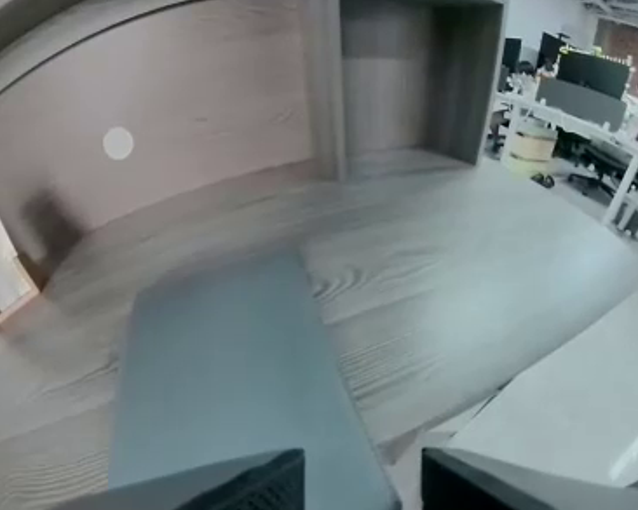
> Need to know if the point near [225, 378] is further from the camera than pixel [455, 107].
no
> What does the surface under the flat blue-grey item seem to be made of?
Wood or wood-grain laminate
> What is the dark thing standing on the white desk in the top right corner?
It is a computer monitor.
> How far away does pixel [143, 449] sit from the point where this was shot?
11.9 cm
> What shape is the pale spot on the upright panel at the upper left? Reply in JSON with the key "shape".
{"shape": "circle"}
